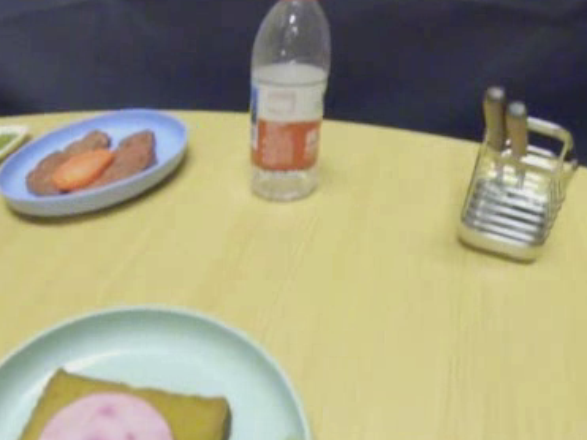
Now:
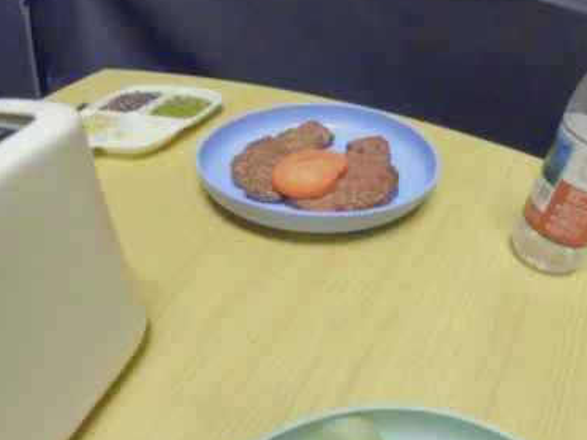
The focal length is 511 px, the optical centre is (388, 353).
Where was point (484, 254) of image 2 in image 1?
[228, 198]
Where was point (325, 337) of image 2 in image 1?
[84, 283]
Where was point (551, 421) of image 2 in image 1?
[268, 311]
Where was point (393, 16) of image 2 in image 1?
[164, 28]
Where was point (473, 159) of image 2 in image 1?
[224, 128]
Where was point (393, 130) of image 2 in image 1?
[157, 122]
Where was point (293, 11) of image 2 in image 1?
[84, 42]
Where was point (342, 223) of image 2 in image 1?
[103, 199]
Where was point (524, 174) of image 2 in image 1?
hidden
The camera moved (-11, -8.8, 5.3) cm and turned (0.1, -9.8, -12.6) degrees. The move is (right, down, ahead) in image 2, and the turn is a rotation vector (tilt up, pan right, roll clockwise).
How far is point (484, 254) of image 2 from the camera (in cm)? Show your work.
Match in image 1: (228, 198)
Lens distortion: too large to triangulate
Estimated depth ≈ 38.3 cm
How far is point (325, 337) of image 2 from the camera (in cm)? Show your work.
Match in image 1: (84, 283)
Lens distortion: too large to triangulate
Estimated depth ≈ 30.1 cm
